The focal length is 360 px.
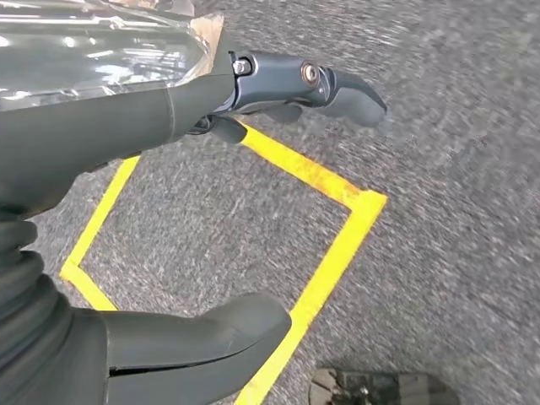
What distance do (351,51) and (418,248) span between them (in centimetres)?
20.6

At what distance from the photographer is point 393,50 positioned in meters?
0.342

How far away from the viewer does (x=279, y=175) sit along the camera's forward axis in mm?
366

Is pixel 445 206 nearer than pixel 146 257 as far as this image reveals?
Yes

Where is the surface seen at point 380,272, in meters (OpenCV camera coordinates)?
(0.096, 0.061, 0.306)

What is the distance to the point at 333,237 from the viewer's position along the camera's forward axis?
33.0 centimetres

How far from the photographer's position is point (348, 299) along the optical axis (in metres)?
0.313

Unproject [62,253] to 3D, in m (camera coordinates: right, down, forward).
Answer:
(-0.260, 0.064, 0.470)

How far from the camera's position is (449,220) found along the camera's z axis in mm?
292

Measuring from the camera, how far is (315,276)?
1.081 feet

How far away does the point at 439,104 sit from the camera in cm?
31.4

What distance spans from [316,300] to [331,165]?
12.6 centimetres

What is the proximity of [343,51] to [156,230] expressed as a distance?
10.92 inches

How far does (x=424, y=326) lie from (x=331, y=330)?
78mm

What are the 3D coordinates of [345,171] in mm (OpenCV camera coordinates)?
(71, -29, 338)

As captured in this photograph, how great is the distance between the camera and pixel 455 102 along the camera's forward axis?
0.309 m

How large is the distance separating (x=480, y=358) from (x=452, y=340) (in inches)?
0.88

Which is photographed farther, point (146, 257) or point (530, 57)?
point (146, 257)

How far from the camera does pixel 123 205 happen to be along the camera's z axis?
1.454ft

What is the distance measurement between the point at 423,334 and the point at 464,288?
49 mm
